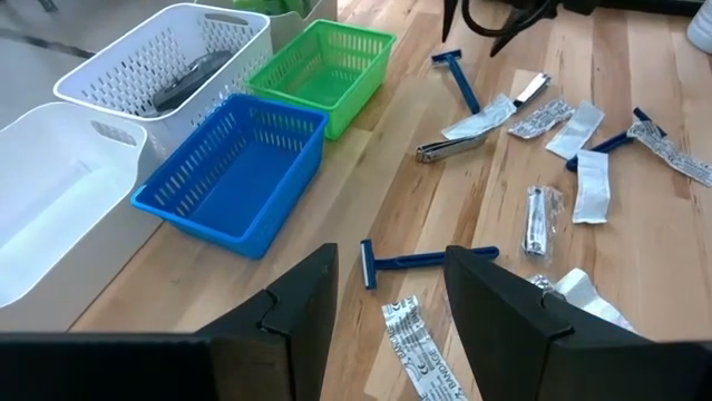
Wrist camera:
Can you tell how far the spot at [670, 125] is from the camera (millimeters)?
384 millimeters.
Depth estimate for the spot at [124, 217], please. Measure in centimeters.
30.0 centimeters.
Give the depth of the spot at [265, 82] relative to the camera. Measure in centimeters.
40.0 centimeters.
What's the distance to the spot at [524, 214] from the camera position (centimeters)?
32.7 centimeters.
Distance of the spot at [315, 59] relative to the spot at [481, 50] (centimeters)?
22.8 centimeters.
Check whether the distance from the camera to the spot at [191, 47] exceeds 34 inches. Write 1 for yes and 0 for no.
0
